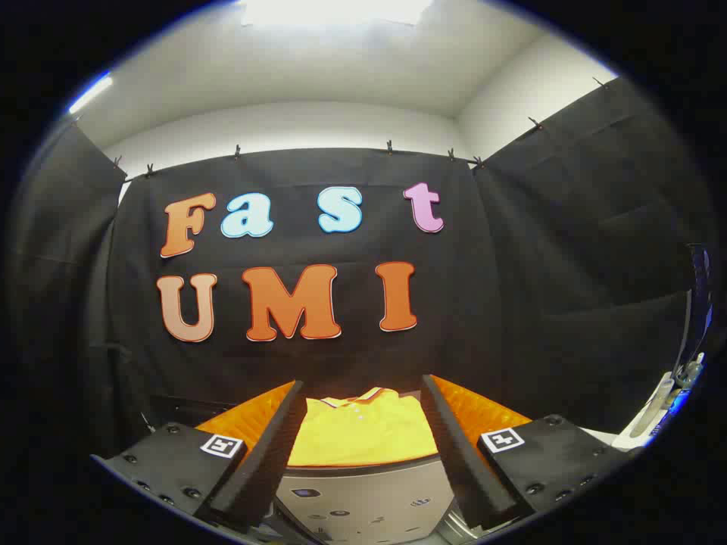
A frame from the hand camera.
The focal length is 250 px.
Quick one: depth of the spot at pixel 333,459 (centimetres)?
30.5 centimetres.
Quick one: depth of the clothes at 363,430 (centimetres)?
39.8 centimetres.
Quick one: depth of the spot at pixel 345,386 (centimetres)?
89.4 centimetres.
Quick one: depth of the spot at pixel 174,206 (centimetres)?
93.5 centimetres.
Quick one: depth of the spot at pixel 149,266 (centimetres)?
84.1 centimetres.
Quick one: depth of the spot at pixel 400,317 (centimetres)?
100.2 centimetres.
